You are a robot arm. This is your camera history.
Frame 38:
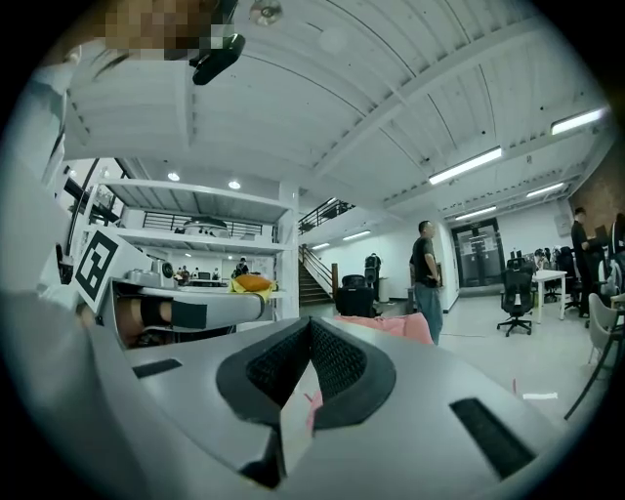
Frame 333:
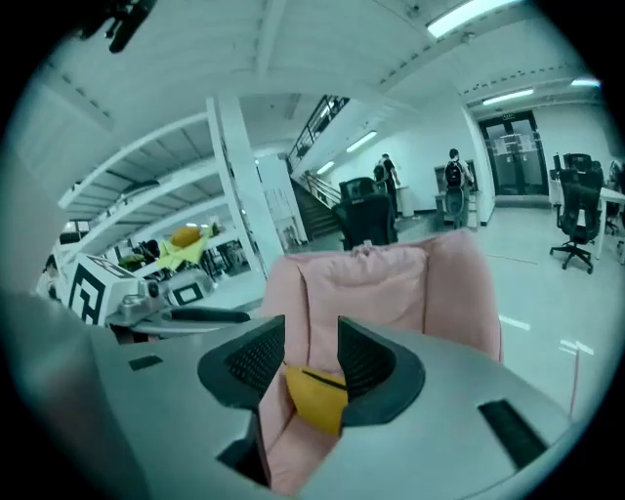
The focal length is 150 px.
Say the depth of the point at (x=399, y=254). Maybe 1.2 feet.
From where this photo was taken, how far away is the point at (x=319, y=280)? Its depth is about 1.5 feet.
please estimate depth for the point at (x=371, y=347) It's roughly 0.2 feet from the lens.
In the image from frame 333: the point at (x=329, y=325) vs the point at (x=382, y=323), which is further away I think the point at (x=329, y=325).
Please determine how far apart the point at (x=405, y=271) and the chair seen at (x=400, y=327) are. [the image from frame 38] Around 11.5 feet, point to point.
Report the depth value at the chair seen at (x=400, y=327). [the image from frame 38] Looks like 2.7 feet.
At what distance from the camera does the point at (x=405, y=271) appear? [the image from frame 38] About 12.1 feet.
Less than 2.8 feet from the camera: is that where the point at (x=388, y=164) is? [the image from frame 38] No.
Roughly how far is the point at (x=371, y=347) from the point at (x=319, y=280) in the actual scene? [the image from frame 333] About 1.2 feet, straight-line.
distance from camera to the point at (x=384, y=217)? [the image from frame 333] Depth: 3.7 feet.
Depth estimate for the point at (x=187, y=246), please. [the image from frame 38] I'd estimate 3.8 feet.
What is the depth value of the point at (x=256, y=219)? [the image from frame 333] It's 4.2 feet away.
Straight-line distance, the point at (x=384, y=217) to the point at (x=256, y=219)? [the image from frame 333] ~3.7 feet
